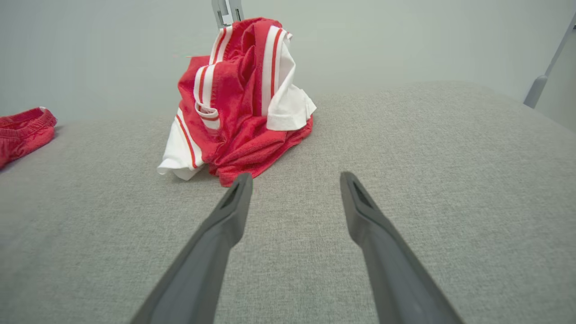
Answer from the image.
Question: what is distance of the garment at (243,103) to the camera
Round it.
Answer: 0.24m

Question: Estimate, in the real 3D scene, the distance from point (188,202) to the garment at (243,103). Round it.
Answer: 0.12m

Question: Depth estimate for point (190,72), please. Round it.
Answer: 0.26m

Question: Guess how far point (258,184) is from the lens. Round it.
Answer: 0.23m

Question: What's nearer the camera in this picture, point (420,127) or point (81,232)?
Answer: point (81,232)

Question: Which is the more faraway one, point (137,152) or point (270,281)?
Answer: point (137,152)

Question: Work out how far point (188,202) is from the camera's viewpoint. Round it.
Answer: 0.22m

